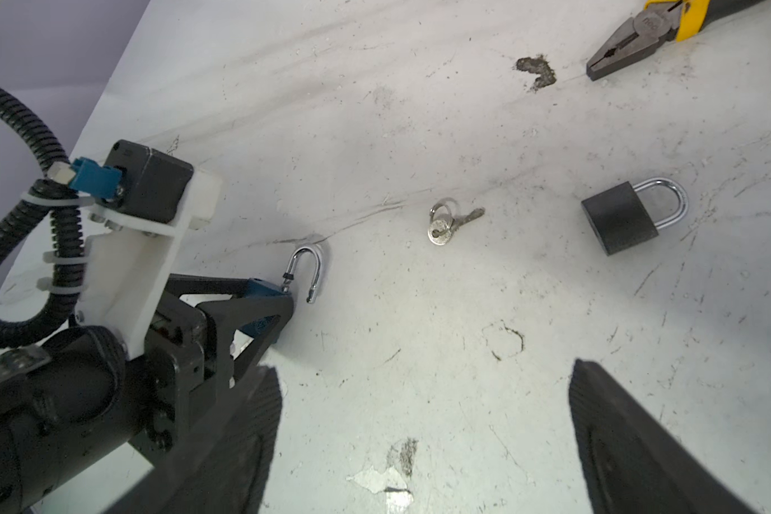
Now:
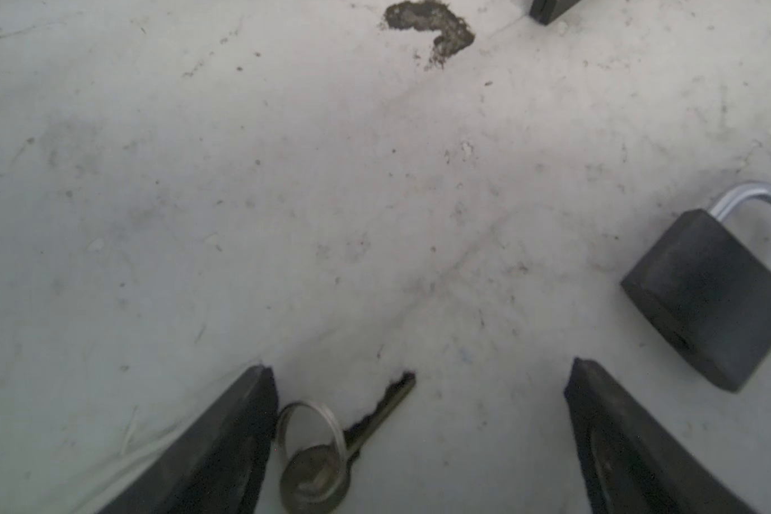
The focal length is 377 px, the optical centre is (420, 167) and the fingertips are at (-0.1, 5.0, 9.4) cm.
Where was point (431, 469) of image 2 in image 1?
[480, 245]
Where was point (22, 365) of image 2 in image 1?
[357, 168]
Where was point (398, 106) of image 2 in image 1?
[509, 106]
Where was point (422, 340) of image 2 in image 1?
[491, 201]
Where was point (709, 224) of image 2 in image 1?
[629, 189]
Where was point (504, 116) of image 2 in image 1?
[556, 121]
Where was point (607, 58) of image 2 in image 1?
[623, 103]
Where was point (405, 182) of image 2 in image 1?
[502, 140]
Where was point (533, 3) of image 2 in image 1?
[586, 69]
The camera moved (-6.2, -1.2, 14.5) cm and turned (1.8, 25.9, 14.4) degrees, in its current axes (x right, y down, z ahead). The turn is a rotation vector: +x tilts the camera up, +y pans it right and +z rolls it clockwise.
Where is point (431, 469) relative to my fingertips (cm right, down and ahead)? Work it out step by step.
In image 1: (480, 245)
Lens distortion: small
With the camera's turn undone = (480, 245) rotated by (-1.8, -25.9, -14.4) degrees = (328, 263)
Parallax in y = 263 - 469 = -206 px
Pixels from centre = 263 - 167 = 96 px
Depth = (focal length * move down - pixels from centre * move ahead) / parallax = (377 * (-1.2) - 96 * 14.5) / (-206) = (-452.4 - 1392) / (-206) = -1844.4 / (-206) = 9.0 cm
Right of the camera ~ 0.3 cm
Down from the camera ~ 6.8 cm
Offset = (right, down, depth) - fingertips = (0.3, 6.8, 9.0) - (-0.1, 5.0, 9.4) = (0.4, 1.8, -0.4) cm
Would closing now pinch that exact spot? maybe
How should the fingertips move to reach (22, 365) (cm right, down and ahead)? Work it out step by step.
In image 1: (357, 168)
Lens distortion: small, but non-square pixels can throw off triangulation
Depth by eye ~ 10.2 cm
Right of the camera ~ -10.8 cm
Down from the camera ~ 5.1 cm
Offset = (right, down, depth) - fingertips = (-10.8, 5.1, 10.2) - (-0.1, 5.0, 9.4) = (-10.7, 0.1, 0.8) cm
Would closing now pinch that exact spot? no
